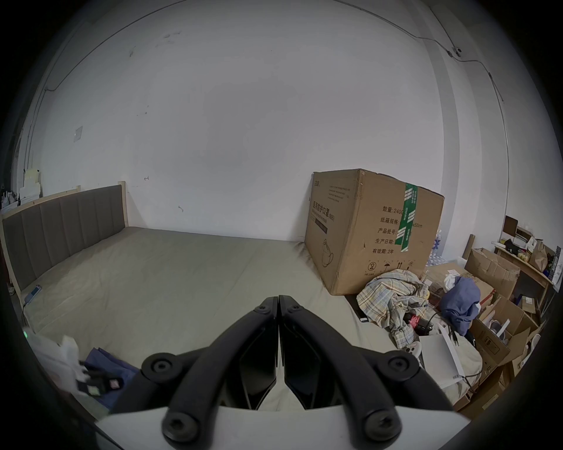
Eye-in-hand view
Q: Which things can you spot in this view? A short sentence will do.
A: I can see a bed with a padded headboard, a big box, smaller boxes, crumpled fabric, a cluttered desk and a black gripper.
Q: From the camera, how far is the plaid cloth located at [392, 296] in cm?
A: 47.7
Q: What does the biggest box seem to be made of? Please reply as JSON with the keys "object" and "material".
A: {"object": "biggest box", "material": "cardboard"}
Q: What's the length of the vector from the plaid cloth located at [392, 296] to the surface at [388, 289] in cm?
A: 3.1
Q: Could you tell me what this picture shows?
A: It shows a robot gripper's view of a white-walled room where a large carton stands on a wide, flat bed-like surface, with a messy pile of clothes and boxes to the right.
